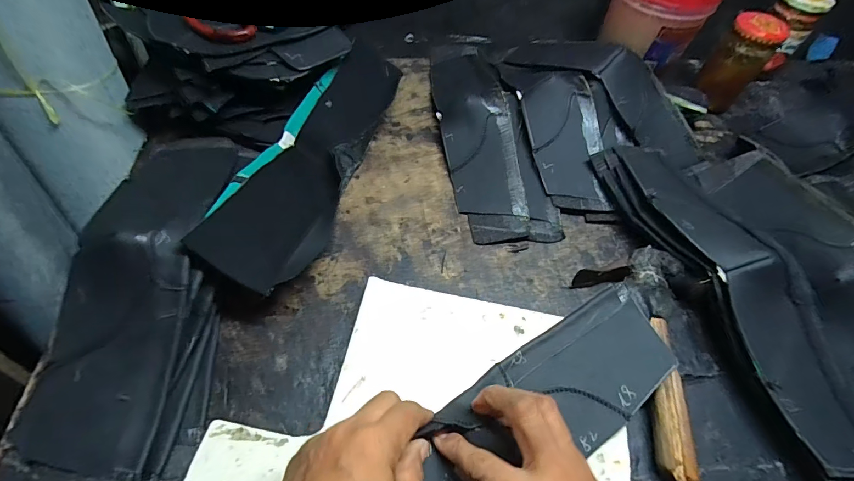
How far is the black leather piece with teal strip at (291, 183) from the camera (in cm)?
40.8
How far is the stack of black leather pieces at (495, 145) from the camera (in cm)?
47.7
